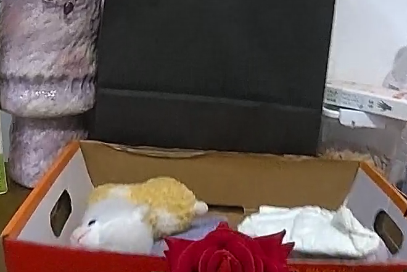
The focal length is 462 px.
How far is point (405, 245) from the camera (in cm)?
39.0
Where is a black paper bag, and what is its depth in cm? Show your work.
Location: (216, 35)
Edges: (101, 23), (329, 49)
Apparent span = √((329 - 101)² + (49 - 23)²) = 229 px
Actual span ≈ 24.9 cm
Distance from the camera = focal length × actual span / apparent span = 462 × 24.9 / 229 = 50.2 cm
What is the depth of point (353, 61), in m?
0.611
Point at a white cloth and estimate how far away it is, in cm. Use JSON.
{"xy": [312, 230], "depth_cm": 35.4}
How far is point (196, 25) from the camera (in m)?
0.478
